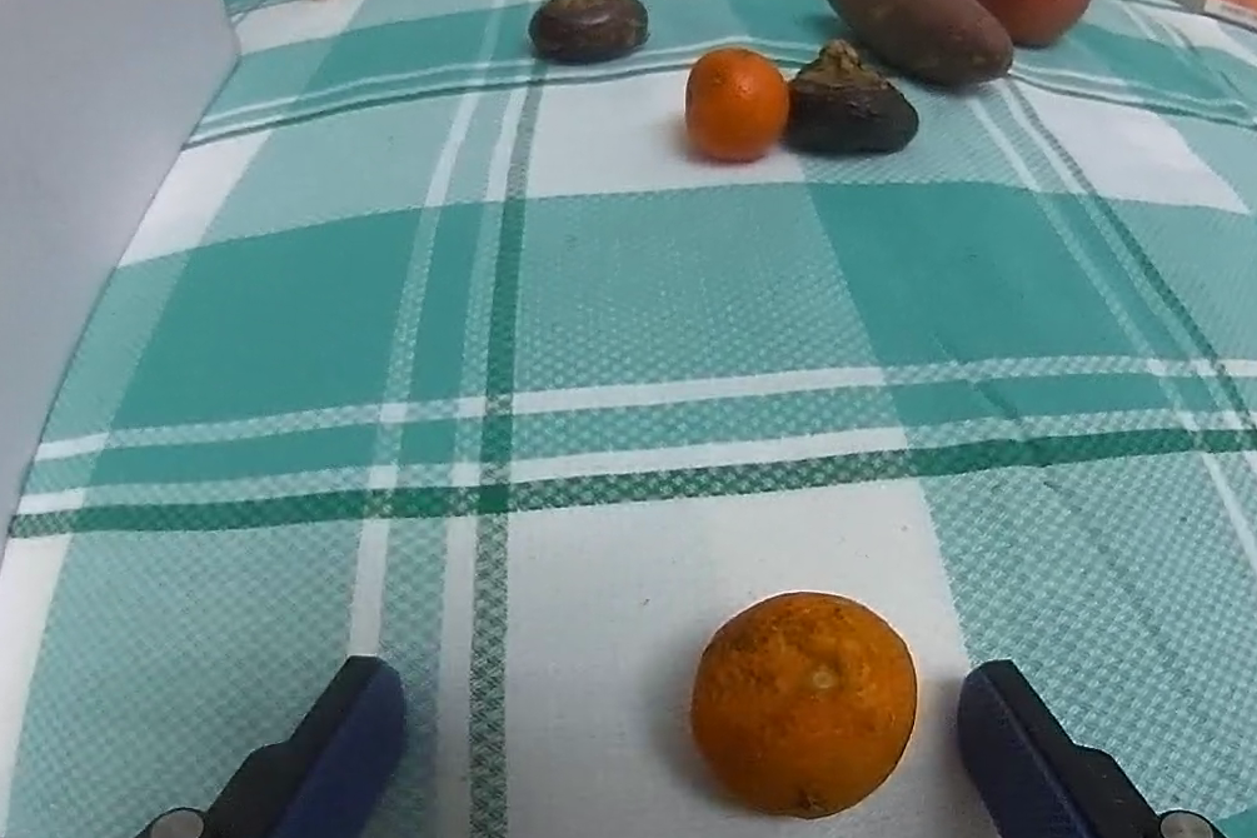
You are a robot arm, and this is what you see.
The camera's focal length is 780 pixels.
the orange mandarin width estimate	31 millimetres
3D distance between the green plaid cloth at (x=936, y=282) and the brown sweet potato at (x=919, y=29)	122 millimetres
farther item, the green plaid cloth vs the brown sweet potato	the brown sweet potato
